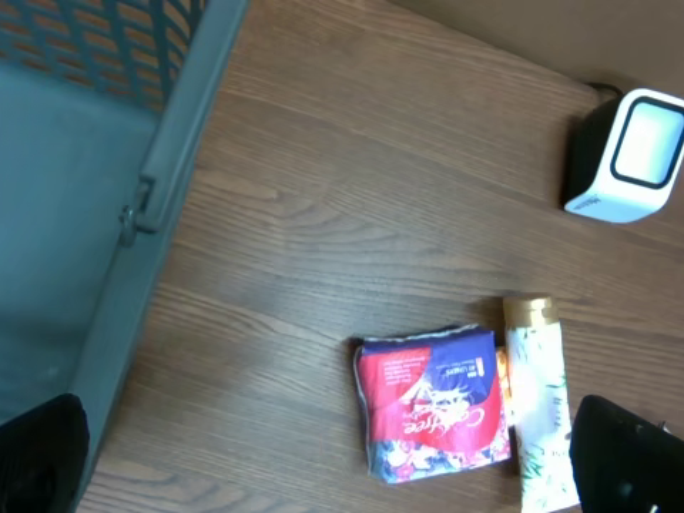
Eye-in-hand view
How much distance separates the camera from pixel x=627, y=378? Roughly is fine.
53cm, roughly.
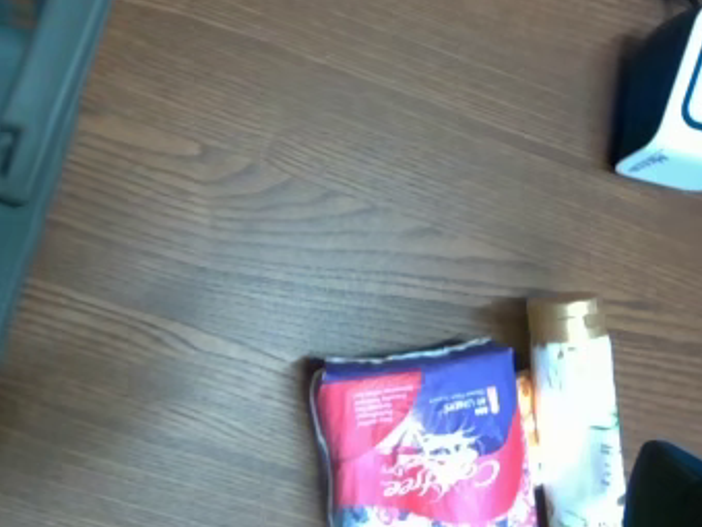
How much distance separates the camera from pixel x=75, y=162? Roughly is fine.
43cm, roughly.
